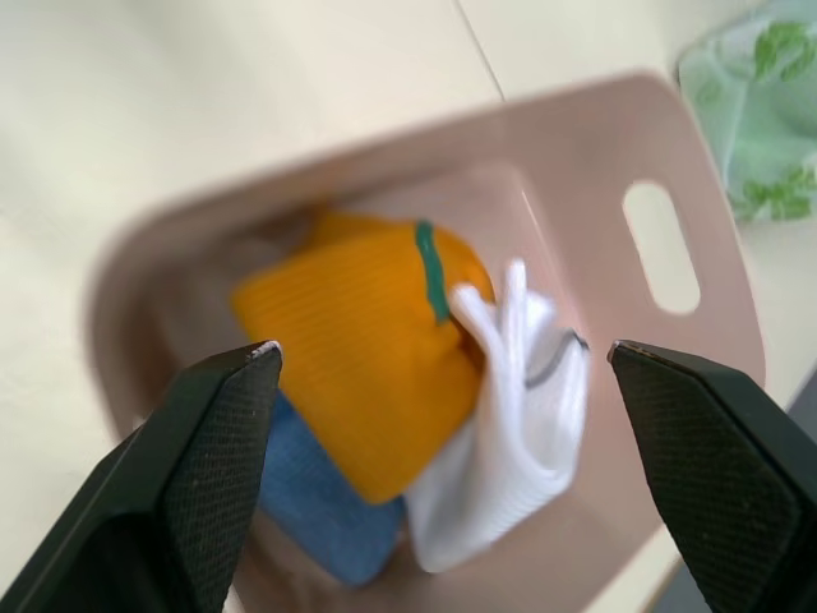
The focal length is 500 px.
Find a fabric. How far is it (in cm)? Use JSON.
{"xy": [508, 462], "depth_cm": 16.3}
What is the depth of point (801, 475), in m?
0.057
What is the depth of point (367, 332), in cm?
15.9
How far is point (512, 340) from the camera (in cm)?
18.0
